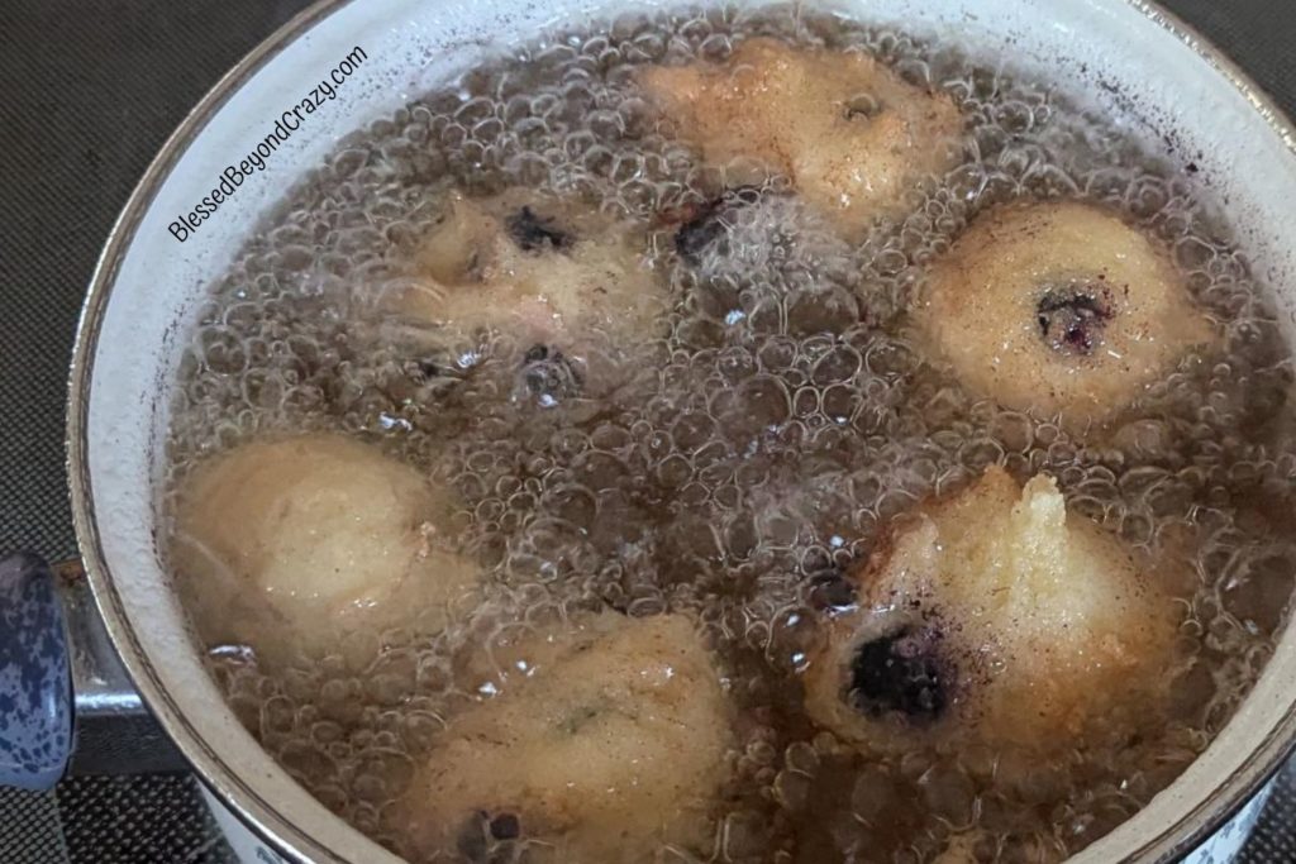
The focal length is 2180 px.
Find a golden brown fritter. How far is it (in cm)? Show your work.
Position in the image: (995, 629)
Endpoints: (814, 659), (1172, 600)
Apparent size = sqrt((1172 - 814)^2 + (659 - 600)^2) = 363 px
Real size ≈ 5.3 cm
Depth = focal length * real size / apparent size = 2180 * 5.3 / 363 = 31.8 cm
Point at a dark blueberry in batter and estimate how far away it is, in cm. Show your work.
Position in the image: (900, 676)
Endpoints: (851, 683), (947, 668)
Apparent size = sqrt((947 - 851)^2 + (683 - 668)^2) = 97 px
Real size ≈ 1.4 cm
Depth = focal length * real size / apparent size = 2180 * 1.4 / 97 = 31.5 cm
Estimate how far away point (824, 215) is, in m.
0.366
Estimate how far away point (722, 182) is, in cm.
37.2
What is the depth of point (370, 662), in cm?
32.4
